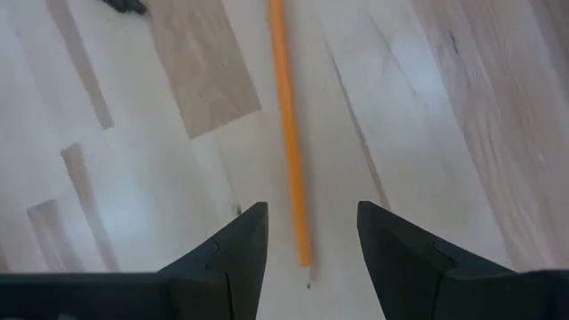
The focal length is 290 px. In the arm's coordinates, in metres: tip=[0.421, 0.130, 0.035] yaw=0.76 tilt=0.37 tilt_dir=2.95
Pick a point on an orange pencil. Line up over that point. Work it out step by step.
Orange pencil: at (300, 232)
Where the gripper would land: (323, 192)
Error right in the image ≈ -0.011 m
Error up in the image ≈ -0.021 m
Image right, in the arm's axes = (cos(yaw), sin(yaw)) = (cos(0.76), sin(0.76)) = (0.725, 0.689)
Image up, in the arm's axes = (-sin(yaw), cos(yaw)) = (-0.689, 0.725)
Move = error right × image right + error up × image up = -0.011 × (0.725, 0.689) + (-0.021) × (-0.689, 0.725) = (0.006, -0.023) m
New position = tip + move = (0.421, 0.130) + (0.006, -0.023) = (0.427, 0.107) m
Distance to move = √(0.006² + (-0.023)²) = 0.024 m
Already lined up (within 0.02 m)? 0.024 ≥ 0.02, so no
